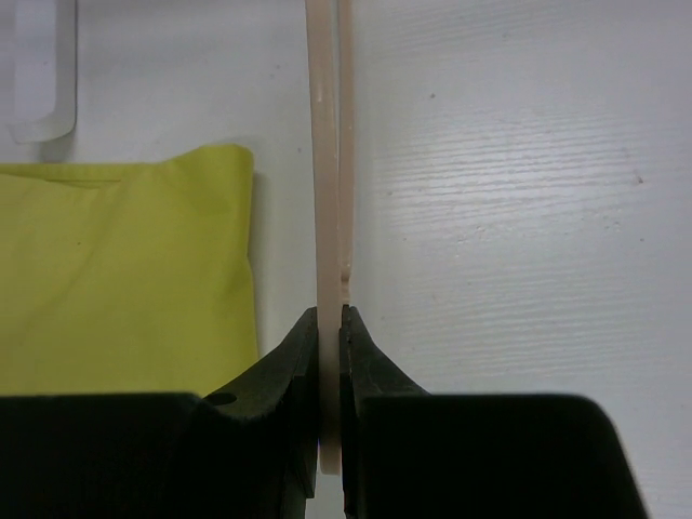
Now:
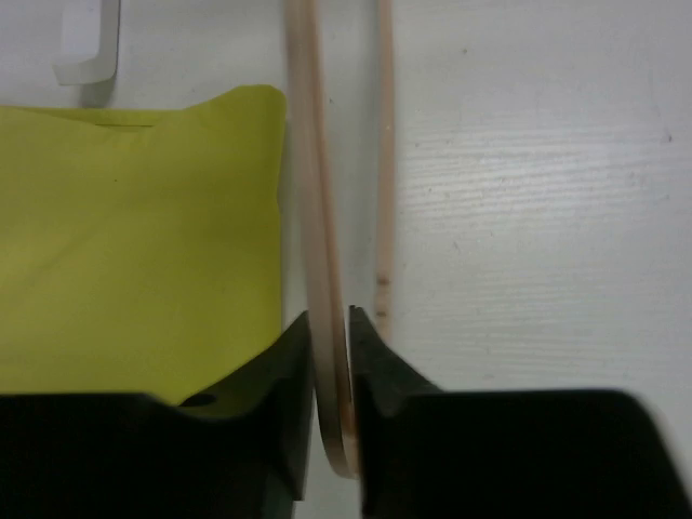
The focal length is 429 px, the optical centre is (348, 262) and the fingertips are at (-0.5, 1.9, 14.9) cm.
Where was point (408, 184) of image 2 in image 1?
[380, 234]
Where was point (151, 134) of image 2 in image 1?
[117, 191]
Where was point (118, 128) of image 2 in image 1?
[81, 183]
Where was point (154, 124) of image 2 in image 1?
[120, 179]
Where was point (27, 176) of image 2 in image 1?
out of view
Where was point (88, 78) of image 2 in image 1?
[46, 135]
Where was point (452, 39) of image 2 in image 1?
[418, 85]
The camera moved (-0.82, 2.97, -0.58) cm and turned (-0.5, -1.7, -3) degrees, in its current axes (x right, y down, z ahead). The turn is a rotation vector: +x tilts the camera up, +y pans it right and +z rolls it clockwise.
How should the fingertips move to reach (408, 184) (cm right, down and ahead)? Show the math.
Match in image 1: (380, 234)
Lens distortion: small
With the camera's turn undone = (380, 234) rotated by (0.5, 1.7, 3) degrees = (394, 232)
Parallax in y = 232 − 184 = 48 px
Pixels from centre = 232 − 262 = -30 px
Depth = (focal length × move down − pixels from centre × move ahead) ÷ parallax = (429 × 2.97 − (-30) × (-0.58)) ÷ 48 = (1274.13 − 17.4) ÷ 48 = 1256.73 ÷ 48 = 26.2 cm
Right of the camera = (x − centre x) × depth ÷ focal length = (408 − 348) × 26.2 ÷ 429 = 3.7 cm
Down from the camera = (y − centre y) × depth ÷ focal length = (184 − 262) × 26.2 ÷ 429 = -4.8 cm
From the fingertips = (right, down, depth) − fingertips = (3.7, -4.8, 26.2) − (-0.5, 1.9, 14.9) = (4.2, -6.7, 11.3) cm
Between the fingers? no
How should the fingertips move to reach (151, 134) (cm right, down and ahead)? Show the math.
Match in image 1: (117, 191)
Lens distortion: small
With the camera's turn undone = (117, 191) rotated by (0.5, 1.7, 3) degrees = (137, 177)
Parallax in y = 177 − 134 = 43 px
Pixels from centre = 177 − 262 = -85 px
Depth = (focal length × move down − pixels from centre × move ahead) ÷ parallax = (429 × 2.97 − (-85) × (-0.58)) ÷ 43 = (1274.13 − 49.3) ÷ 43 = 1224.83 ÷ 43 = 28.5 cm
Right of the camera = (x − centre x) × depth ÷ focal length = (151 − 348) × 28.5 ÷ 429 = -13.1 cm
Down from the camera = (y − centre y) × depth ÷ focal length = (134 − 262) × 28.5 ÷ 429 = -8.5 cm
From the fingertips = (right, down, depth) − fingertips = (-13.1, -8.5, 28.5) − (-0.5, 1.9, 14.9) = (-12.6, -10.4, 13.6) cm
Between the fingers? no
